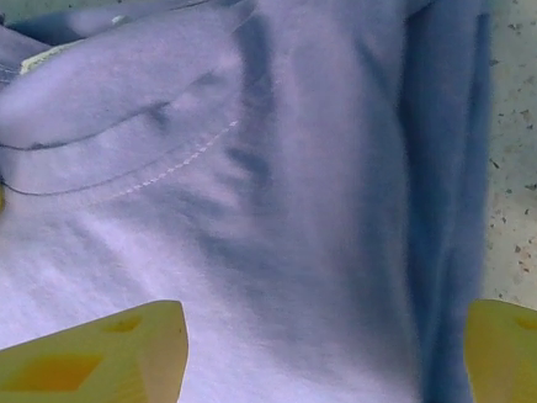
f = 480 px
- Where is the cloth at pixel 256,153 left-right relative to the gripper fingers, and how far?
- For the cloth at pixel 256,153: 2.0 centimeters left.
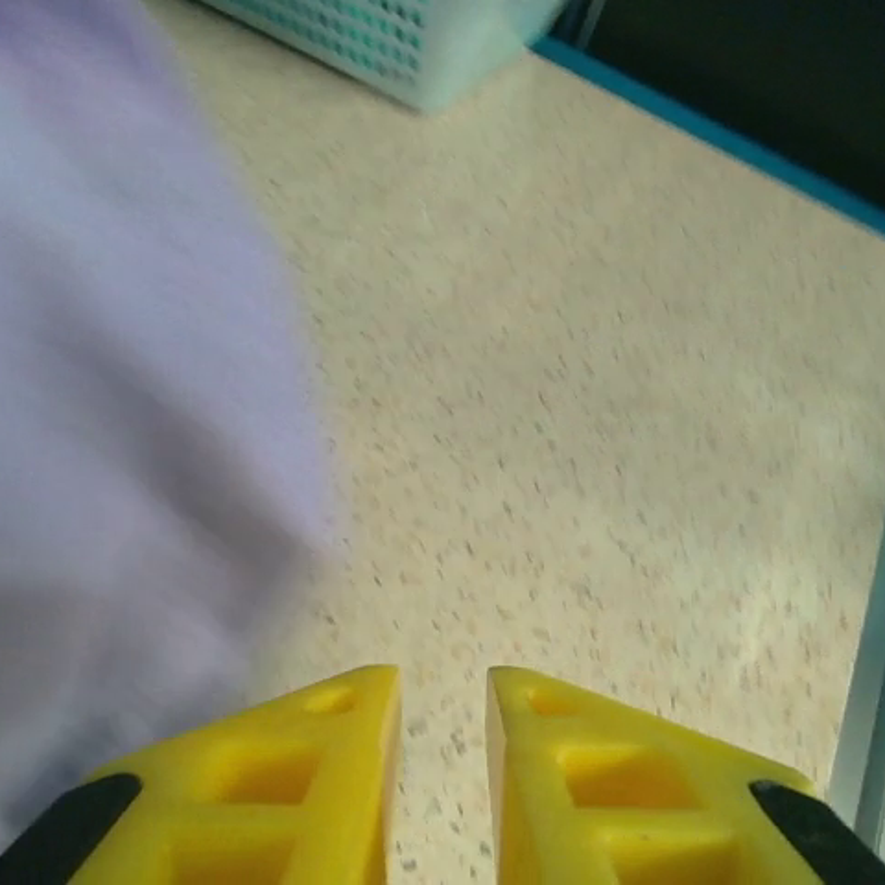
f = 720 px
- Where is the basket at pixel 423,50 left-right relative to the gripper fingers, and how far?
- For the basket at pixel 423,50: 1.4 centimeters left.
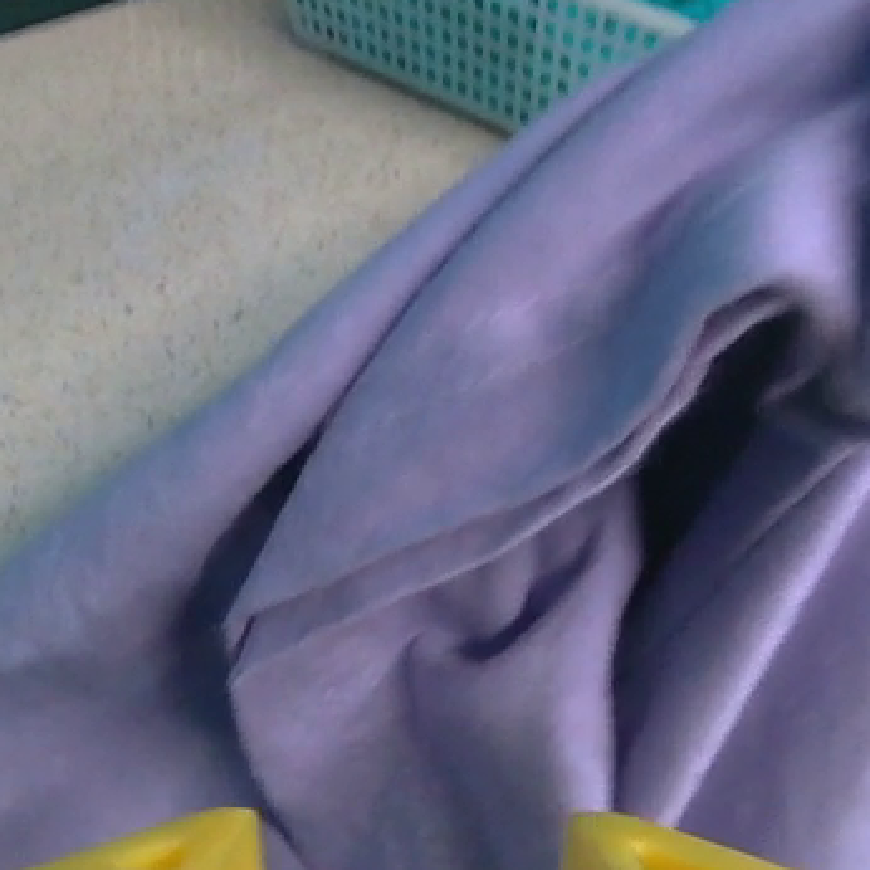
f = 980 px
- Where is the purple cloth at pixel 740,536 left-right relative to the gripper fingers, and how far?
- For the purple cloth at pixel 740,536: 3.6 centimeters right.
